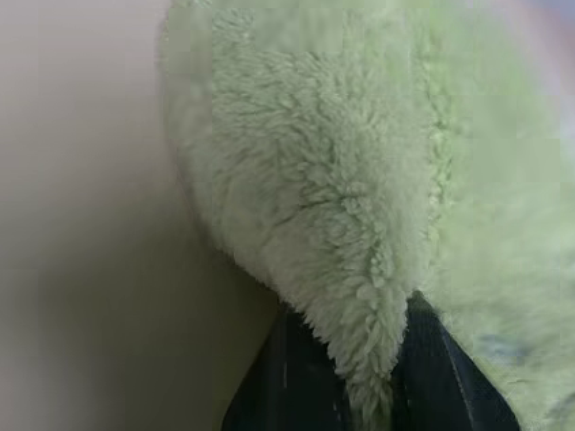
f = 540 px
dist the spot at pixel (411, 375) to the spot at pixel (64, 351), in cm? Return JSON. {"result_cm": 6}
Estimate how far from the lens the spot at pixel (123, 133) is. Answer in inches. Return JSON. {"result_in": 4}
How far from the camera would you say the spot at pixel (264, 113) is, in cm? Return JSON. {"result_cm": 8}
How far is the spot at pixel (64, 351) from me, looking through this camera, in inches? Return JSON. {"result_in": 4}
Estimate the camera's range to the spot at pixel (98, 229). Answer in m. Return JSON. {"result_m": 0.10}
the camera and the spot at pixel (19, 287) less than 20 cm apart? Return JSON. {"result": true}
